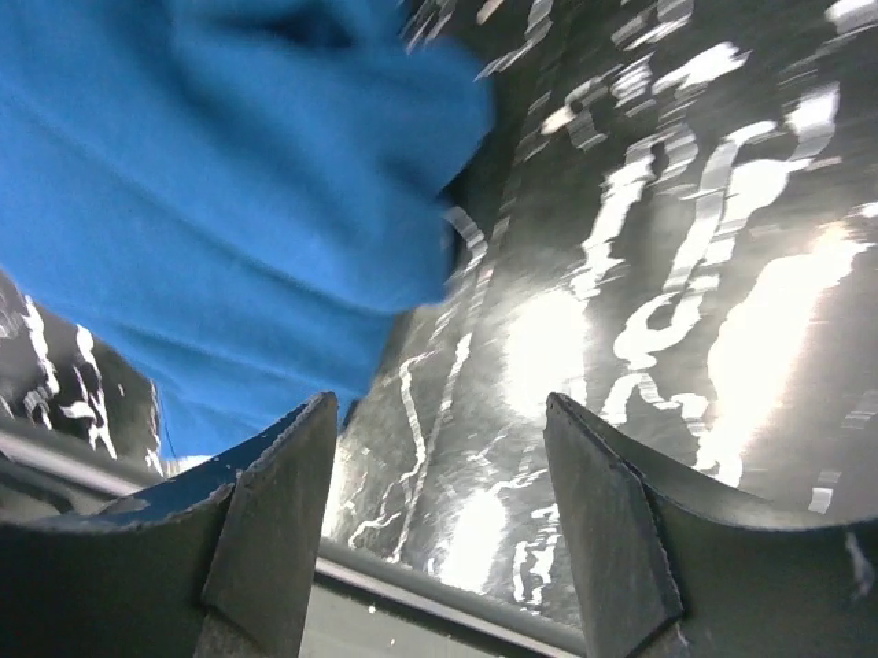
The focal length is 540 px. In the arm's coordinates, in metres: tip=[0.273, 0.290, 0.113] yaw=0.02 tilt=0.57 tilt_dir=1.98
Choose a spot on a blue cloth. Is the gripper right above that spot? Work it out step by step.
Blue cloth: at (227, 170)
Where the gripper would land: (495, 302)
Gap right in the image ≈ -0.080 m
Gap up in the image ≈ 0.061 m
Image right, in the arm's axes = (cos(yaw), sin(yaw)) = (cos(0.02), sin(0.02)) = (1.000, 0.020)
Image up, in the arm's axes = (-sin(yaw), cos(yaw)) = (-0.020, 1.000)
Move = gap right * image right + gap up * image up = -0.080 * (1.000, 0.020) + 0.061 * (-0.020, 1.000) = (-0.081, 0.059) m
Target = tip + move = (0.273, 0.290) + (-0.081, 0.059) = (0.192, 0.349) m
Distance to move = sqrt((-0.081)^2 + 0.059^2) = 0.100 m
Lined up (within 0.02 m)? 0.100 >= 0.02, so no
